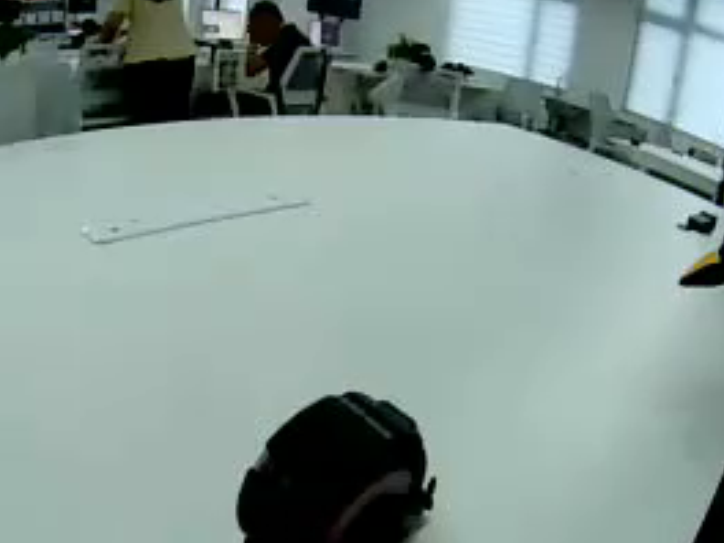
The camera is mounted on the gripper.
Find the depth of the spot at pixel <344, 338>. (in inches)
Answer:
17.5 in
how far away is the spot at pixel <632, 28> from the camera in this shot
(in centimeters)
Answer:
518.6 cm
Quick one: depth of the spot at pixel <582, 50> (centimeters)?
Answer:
560.2 cm
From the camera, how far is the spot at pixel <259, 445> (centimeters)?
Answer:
32.4 cm
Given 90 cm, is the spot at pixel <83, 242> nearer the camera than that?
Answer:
Yes
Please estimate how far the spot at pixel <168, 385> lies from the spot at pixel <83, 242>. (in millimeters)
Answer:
277 mm
